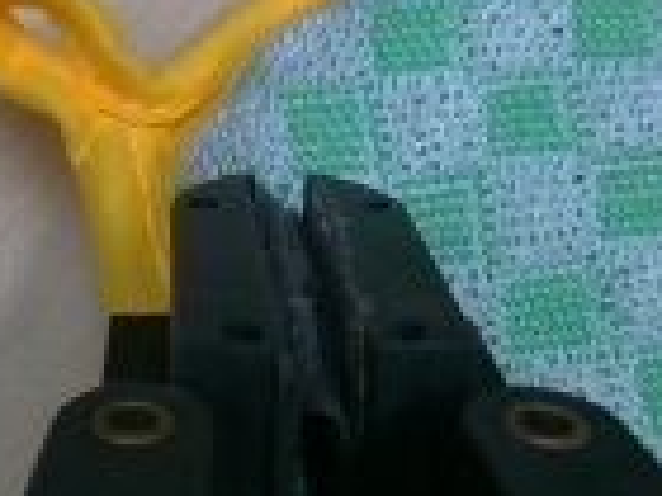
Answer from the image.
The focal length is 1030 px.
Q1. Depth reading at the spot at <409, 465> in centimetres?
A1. About 8.2 centimetres

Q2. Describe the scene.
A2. A black two-fingered gripper reaches in from the bottom of a slightly blurry photo. Beyond it lies a green and pale checked cloth, with a yellow forked object at the upper left. A plain beige surface shows along the left side.

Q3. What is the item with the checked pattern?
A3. A woven cloth

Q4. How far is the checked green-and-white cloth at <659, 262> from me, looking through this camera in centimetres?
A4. About 12.6 centimetres

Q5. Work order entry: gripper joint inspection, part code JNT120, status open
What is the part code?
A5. JNT120

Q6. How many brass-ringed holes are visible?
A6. Two

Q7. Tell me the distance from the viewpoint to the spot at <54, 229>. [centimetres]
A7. About 12.9 centimetres

